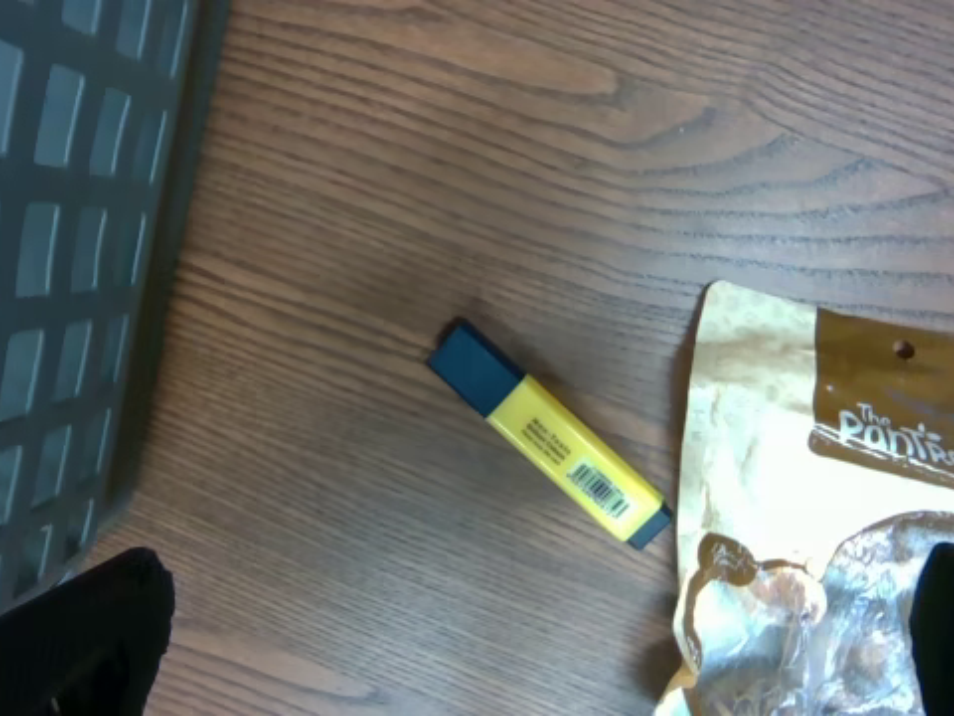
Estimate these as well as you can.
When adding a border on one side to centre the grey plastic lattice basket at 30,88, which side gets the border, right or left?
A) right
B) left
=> B
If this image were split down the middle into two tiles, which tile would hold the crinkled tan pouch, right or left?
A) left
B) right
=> B
